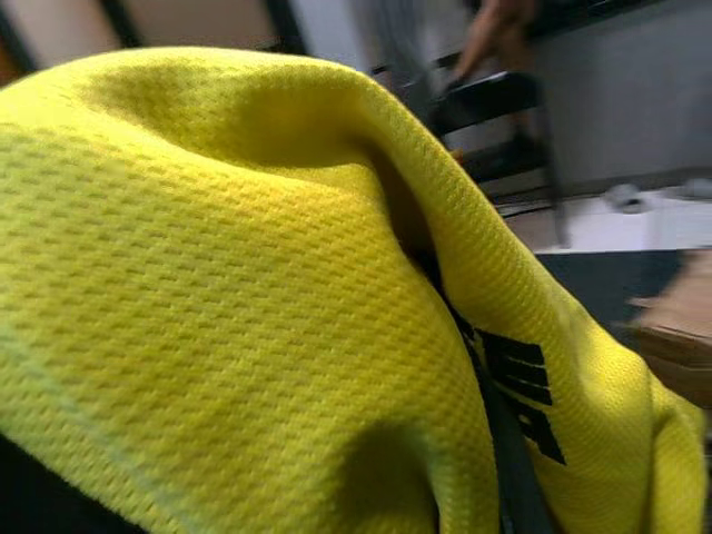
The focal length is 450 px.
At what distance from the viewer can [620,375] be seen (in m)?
0.08

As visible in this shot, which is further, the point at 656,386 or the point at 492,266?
the point at 656,386

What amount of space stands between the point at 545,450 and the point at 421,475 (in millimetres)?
33

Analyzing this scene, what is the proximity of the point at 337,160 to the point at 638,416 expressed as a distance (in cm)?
7.3

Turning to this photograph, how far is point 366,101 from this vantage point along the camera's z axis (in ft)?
0.20

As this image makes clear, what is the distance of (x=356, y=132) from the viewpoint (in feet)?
0.21

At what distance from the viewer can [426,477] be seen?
6.1 cm

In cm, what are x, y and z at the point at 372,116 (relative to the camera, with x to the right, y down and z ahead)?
(0.2, -2.0, 6.3)

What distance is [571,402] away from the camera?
0.250 ft

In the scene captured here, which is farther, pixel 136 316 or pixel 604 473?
pixel 604 473

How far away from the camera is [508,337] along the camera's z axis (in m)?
0.07

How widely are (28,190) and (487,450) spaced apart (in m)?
0.07

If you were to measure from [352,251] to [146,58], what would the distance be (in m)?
0.04

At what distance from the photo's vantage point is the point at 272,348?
2.19 inches

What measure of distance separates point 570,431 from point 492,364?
0.02 metres

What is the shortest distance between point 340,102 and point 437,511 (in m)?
0.06

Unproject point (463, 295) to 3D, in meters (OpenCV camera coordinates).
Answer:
(0.017, 0.005, 0.070)

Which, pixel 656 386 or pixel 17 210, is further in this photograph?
pixel 656 386

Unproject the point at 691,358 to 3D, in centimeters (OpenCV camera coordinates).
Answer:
(67.2, 19.2, 89.6)

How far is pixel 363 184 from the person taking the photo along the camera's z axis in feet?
0.21

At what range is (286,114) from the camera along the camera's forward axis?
2.38 inches
